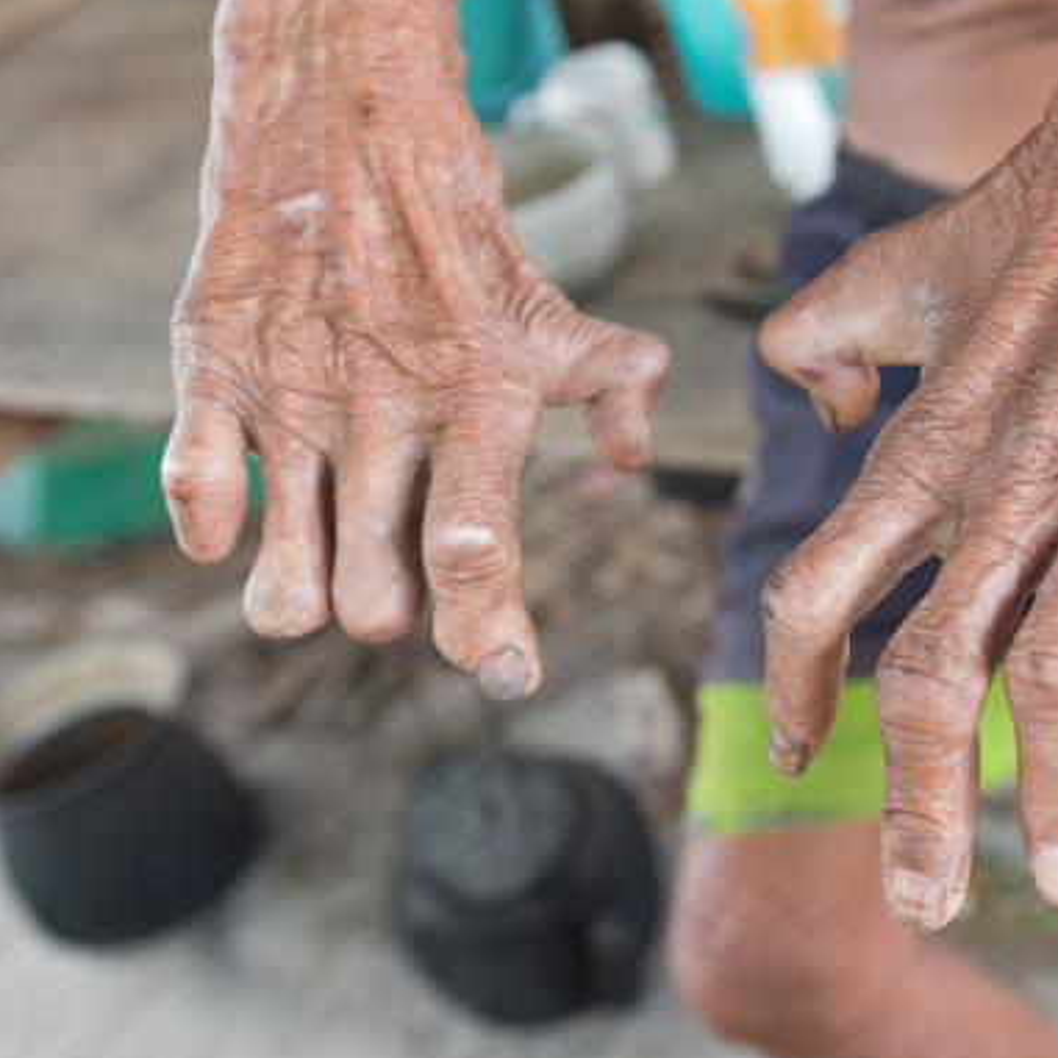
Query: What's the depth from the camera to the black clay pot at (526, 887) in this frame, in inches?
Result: Roughly 48.2 in from the viewpoint.
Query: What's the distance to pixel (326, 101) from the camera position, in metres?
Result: The camera is 0.683 m from pixel (326, 101).
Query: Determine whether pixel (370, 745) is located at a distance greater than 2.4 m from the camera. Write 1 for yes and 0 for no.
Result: 0
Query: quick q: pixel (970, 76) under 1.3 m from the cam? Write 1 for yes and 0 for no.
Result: 1
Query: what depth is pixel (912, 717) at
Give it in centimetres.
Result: Around 57.2 cm.
